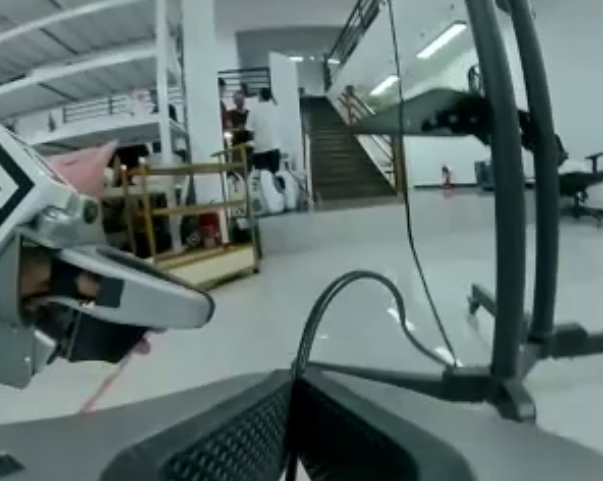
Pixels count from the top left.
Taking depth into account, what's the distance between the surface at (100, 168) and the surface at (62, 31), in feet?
~4.4 feet
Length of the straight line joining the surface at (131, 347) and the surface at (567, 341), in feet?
~2.7 feet
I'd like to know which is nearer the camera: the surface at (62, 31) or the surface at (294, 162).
The surface at (62, 31)
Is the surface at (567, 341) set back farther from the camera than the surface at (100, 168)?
No
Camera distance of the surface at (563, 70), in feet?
~7.9 feet
